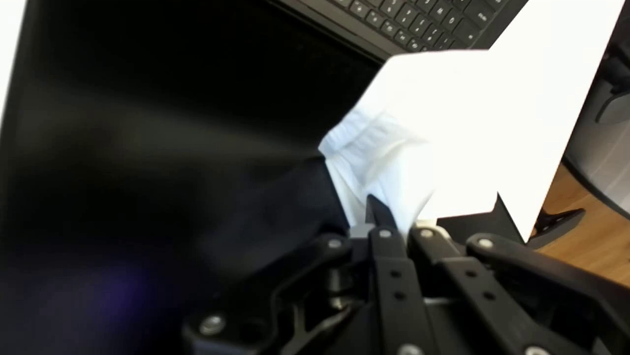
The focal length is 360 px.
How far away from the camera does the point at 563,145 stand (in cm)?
59.9

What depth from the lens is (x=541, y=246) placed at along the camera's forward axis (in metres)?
1.18

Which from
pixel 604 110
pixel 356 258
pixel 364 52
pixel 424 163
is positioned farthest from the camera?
pixel 604 110

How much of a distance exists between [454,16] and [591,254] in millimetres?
1641

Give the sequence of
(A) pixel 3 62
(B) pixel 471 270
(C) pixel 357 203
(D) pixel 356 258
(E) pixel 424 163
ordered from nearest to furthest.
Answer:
(B) pixel 471 270 → (D) pixel 356 258 → (E) pixel 424 163 → (C) pixel 357 203 → (A) pixel 3 62

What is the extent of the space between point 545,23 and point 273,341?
0.43m

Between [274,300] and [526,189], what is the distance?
0.68m

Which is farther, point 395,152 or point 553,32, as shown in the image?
point 553,32

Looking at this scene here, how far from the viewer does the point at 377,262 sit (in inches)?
4.06

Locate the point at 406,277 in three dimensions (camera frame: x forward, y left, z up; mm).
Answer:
(96, -24, -26)

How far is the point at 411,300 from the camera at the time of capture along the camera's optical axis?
0.285ft

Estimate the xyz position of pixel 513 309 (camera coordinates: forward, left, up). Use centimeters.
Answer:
(8.2, -4.5, -3.0)

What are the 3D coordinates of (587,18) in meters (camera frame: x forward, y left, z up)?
(0.406, -0.303, 0.180)

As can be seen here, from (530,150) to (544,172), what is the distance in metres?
0.11

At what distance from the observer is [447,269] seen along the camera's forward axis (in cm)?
9.9

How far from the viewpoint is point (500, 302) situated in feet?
0.28

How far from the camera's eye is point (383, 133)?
160 mm

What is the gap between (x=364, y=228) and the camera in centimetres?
14.5

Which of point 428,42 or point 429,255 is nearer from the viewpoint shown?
point 429,255

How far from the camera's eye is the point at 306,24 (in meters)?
0.26

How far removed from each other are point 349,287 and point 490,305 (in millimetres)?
50

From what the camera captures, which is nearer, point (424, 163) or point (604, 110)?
point (424, 163)

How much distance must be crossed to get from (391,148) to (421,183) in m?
0.02
